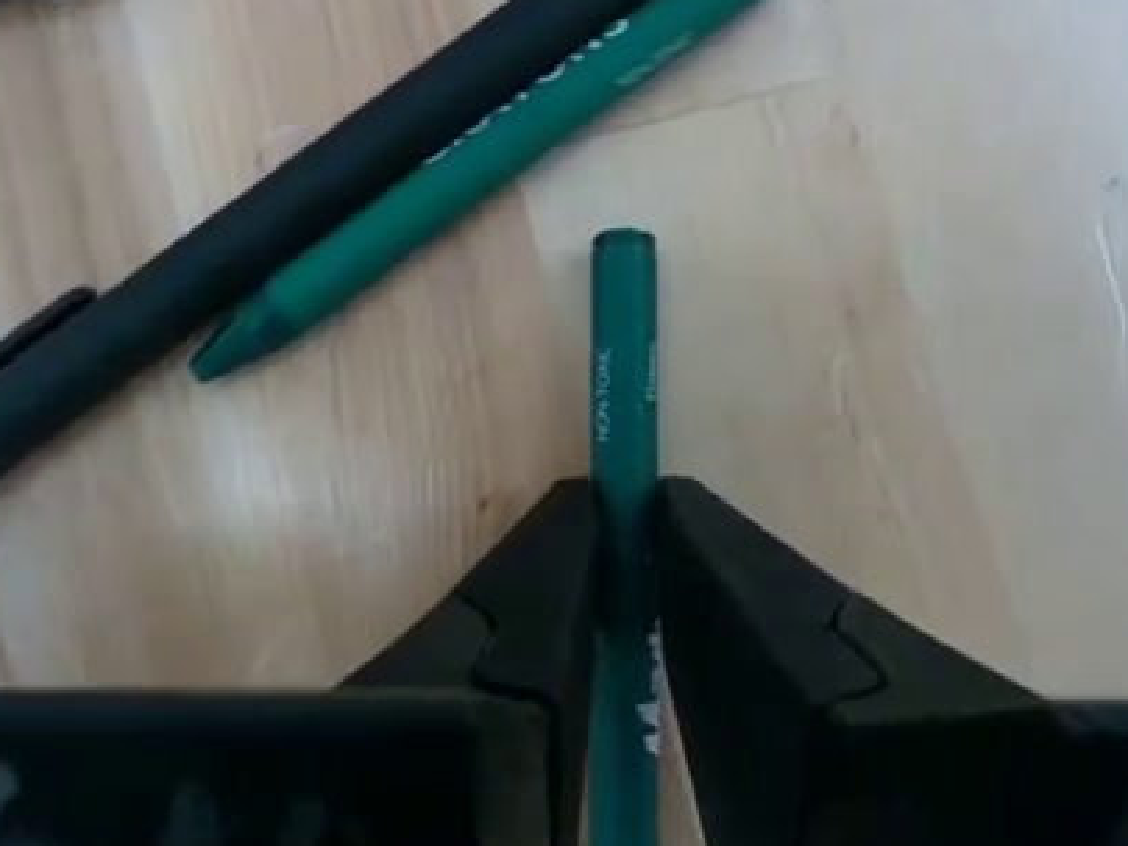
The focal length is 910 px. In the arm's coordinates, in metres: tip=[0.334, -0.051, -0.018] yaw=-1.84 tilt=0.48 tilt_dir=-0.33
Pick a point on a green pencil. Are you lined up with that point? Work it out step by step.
Green pencil: at (619, 385)
Where the gripper would land: (633, 524)
Offset right in the image: about -0.003 m
Offset up in the image: about 0.015 m
Image right, in the arm's axes = (cos(yaw), sin(yaw)) = (cos(-1.84), sin(-1.84)) = (-0.266, -0.964)
Image up, in the arm's axes = (-sin(yaw), cos(yaw)) = (0.964, -0.266)
Move = offset right * image right + offset up * image up = -0.003 * (-0.266, -0.964) + 0.015 * (0.964, -0.266) = (0.015, -0.001) m
Target = tip + move = (0.334, -0.051) + (0.015, -0.001) = (0.349, -0.052) m
Distance to move = sqrt(0.015^2 + (-0.001)^2) = 0.015 m
Lined up (within 0.02 m)? 0.015 < 0.02, so yes
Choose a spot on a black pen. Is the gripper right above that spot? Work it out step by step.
Black pen: at (291, 207)
Where the gripper would land: (633, 524)
Offset right in the image: about -0.038 m
Offset up in the image: about 0.034 m
Image right, in the arm's axes = (cos(yaw), sin(yaw)) = (cos(-1.84), sin(-1.84)) = (-0.266, -0.964)
Image up, in the arm's axes = (-sin(yaw), cos(yaw)) = (0.964, -0.266)
Move = offset right * image right + offset up * image up = -0.038 * (-0.266, -0.964) + 0.034 * (0.964, -0.266) = (0.043, 0.028) m
Target = tip + move = (0.334, -0.051) + (0.043, 0.028) = (0.377, -0.023) m
Distance to move = sqrt(0.043^2 + 0.028^2) = 0.051 m
Lined up (within 0.02 m)? 0.051 >= 0.02, so no
